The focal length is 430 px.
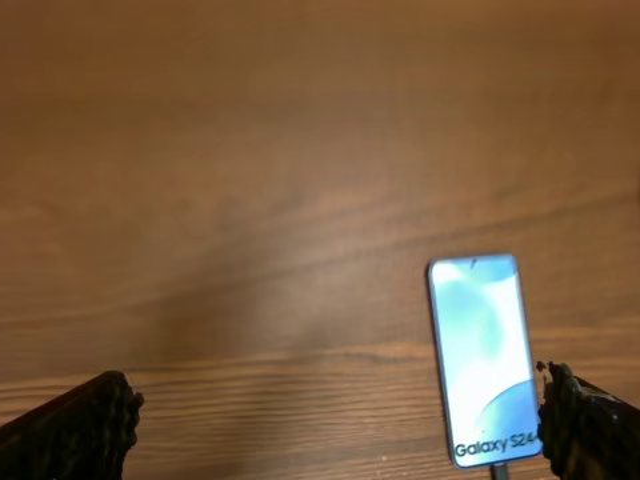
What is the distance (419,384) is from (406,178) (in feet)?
0.544

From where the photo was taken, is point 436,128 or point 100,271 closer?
point 100,271

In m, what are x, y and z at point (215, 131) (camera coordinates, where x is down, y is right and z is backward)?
(-0.086, -0.082, -0.346)

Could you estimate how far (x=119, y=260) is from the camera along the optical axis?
1.059 feet

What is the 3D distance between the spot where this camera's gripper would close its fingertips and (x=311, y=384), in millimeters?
240

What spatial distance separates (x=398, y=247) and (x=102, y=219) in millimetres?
225

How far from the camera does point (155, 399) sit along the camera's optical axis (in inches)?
12.22

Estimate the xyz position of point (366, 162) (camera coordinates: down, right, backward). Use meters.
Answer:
(-0.064, 0.038, -0.356)

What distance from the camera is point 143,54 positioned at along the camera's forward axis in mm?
350

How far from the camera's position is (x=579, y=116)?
38.6cm

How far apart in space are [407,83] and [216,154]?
0.173 m

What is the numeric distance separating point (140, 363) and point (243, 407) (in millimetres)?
79

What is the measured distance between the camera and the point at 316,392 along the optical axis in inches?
12.70

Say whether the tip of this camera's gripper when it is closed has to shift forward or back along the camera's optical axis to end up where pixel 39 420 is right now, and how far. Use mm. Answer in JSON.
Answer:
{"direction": "back", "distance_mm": 23}

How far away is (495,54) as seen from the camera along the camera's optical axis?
1.267ft

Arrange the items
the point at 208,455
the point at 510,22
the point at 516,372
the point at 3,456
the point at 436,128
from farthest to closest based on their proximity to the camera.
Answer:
the point at 510,22
the point at 436,128
the point at 516,372
the point at 208,455
the point at 3,456

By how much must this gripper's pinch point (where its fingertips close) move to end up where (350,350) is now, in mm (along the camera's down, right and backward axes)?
(50, 19, -235)

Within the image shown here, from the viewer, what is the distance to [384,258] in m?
0.345

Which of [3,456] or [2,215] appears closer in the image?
[3,456]

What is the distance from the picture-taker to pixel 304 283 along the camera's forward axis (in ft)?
1.098

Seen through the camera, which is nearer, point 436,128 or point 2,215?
point 2,215

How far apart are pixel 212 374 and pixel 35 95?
248mm

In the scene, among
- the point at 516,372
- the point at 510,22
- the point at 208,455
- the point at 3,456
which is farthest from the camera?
the point at 510,22

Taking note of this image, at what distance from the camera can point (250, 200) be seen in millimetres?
341

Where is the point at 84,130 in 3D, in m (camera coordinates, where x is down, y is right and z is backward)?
(-0.083, -0.178, -0.335)

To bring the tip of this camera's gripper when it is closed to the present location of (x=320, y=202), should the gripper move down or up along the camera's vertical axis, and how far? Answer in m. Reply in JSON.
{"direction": "up", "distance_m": 0.064}

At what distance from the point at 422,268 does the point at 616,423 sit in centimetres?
28.0
